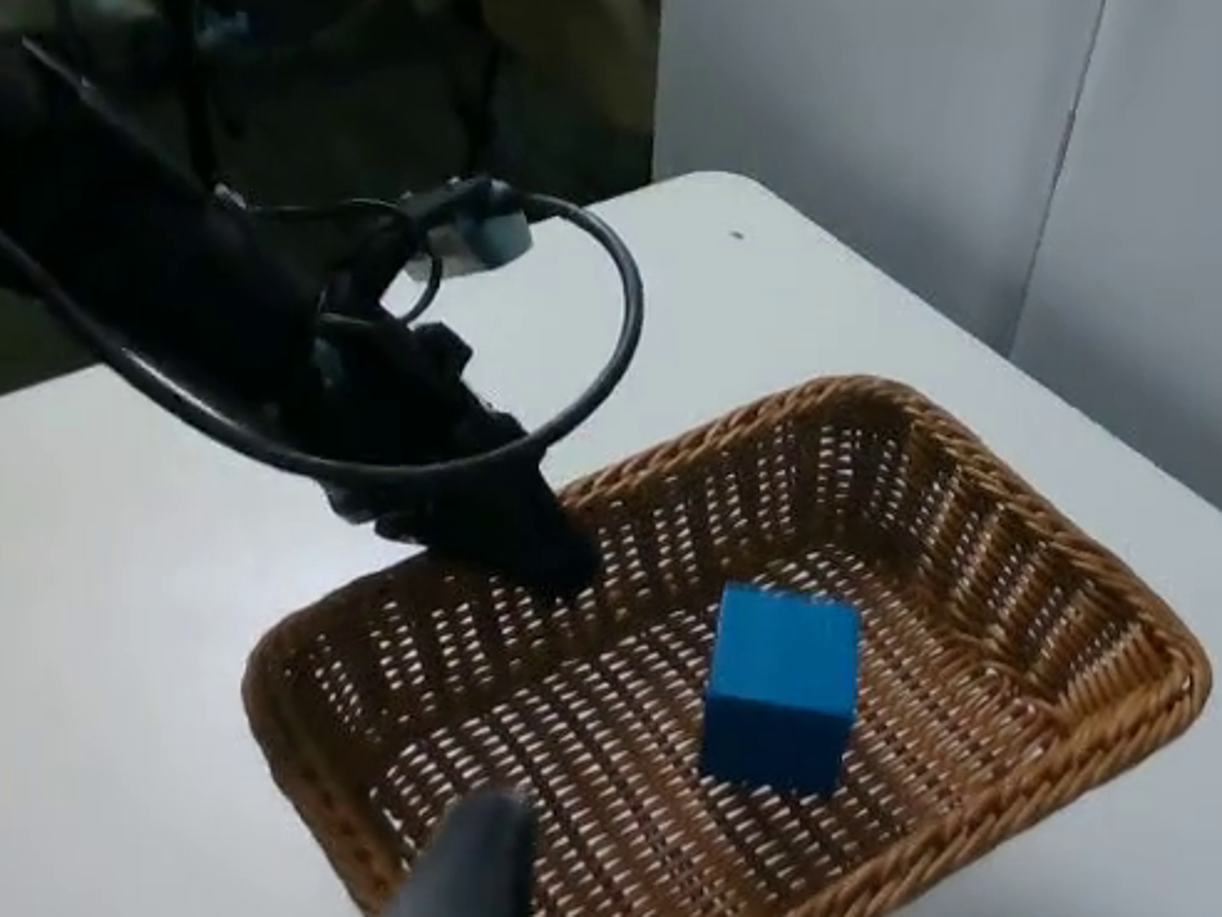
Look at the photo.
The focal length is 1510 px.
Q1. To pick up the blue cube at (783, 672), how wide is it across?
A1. 5.0 cm.

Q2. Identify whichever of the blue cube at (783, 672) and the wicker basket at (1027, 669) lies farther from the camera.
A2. The wicker basket.

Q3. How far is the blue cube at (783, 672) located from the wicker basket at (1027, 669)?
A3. 13.7 cm.

